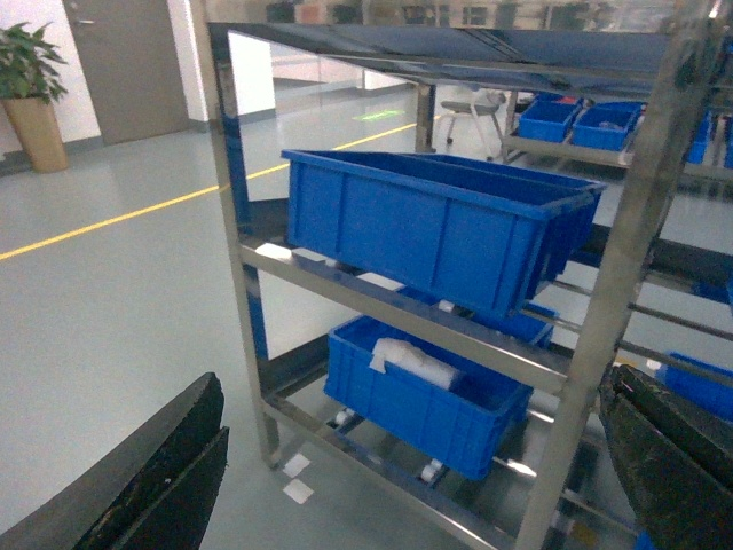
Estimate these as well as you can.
Figure out whether point (x=483, y=52) or point (x=616, y=453) is nearer the camera.
Answer: point (x=616, y=453)
From the camera, how far is point (x=494, y=264)? Use centimetres. No need to be exact. Just the number.
Answer: 64
Point (x=698, y=511) or point (x=426, y=458): which one is farther away from the camera?
Answer: point (x=426, y=458)
Length of the straight line joining point (x=483, y=52) and point (x=448, y=461)? Use centimetres. No need to be exact. Just the number.
Answer: 75
